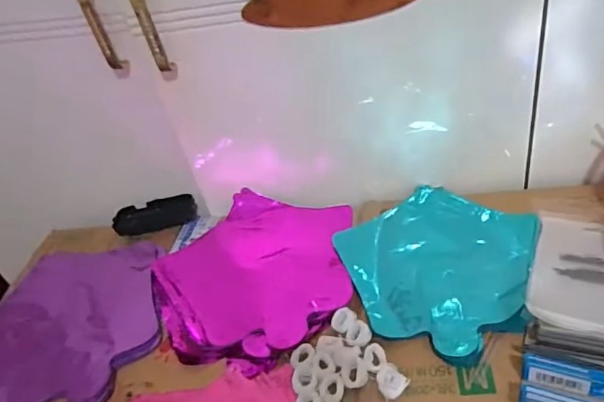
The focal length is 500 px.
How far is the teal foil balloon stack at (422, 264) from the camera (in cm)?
57.4
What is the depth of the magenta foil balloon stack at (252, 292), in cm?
60.2
